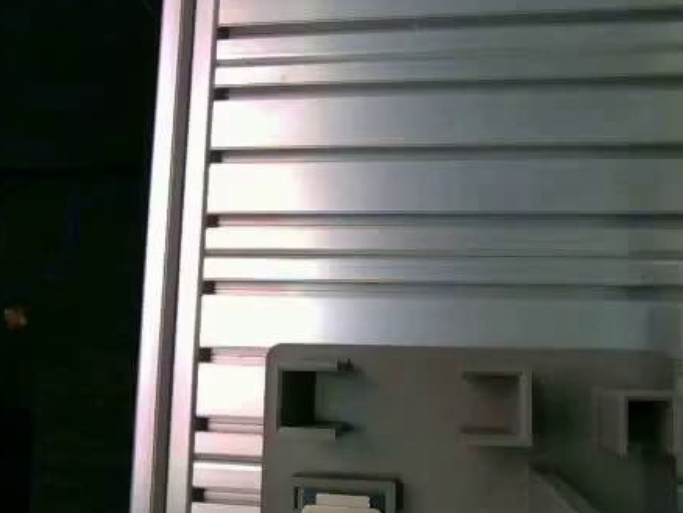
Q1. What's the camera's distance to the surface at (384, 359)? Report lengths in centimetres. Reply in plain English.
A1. The distance from the camera to the surface at (384, 359) comes out to 34cm.

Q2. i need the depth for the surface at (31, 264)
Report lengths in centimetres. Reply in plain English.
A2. The surface at (31, 264) sits 128cm from the camera.

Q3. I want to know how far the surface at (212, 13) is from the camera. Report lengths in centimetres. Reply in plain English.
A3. Looking through the camera, the surface at (212, 13) is about 39cm away.

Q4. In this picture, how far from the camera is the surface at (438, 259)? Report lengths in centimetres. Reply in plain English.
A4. The camera is separated from the surface at (438, 259) by 35cm.

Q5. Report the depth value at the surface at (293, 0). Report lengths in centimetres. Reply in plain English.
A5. The surface at (293, 0) lies at roughly 38cm from the camera.

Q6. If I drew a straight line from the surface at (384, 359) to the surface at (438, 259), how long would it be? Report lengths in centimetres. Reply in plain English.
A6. The estimated distance from the surface at (438, 259) to the surface at (384, 359) is 6cm.

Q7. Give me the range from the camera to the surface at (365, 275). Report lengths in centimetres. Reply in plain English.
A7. Relative to the camera, the surface at (365, 275) sits at a depth of 35cm.

